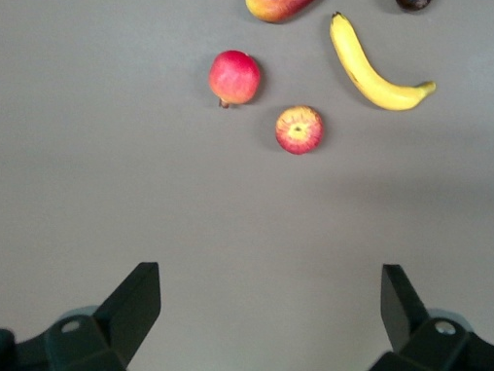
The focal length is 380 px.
Which way must you shift to be aligned with the banana @ (389, 95): left or right?
right

wrist cam: the banana @ (389, 95) above or below the jaws' center line, how far
Answer in cm.
up: 9.5

How far ahead of the fingertips is the banana @ (389, 95), measured along the gripper's pointing direction (cm)?
41.1

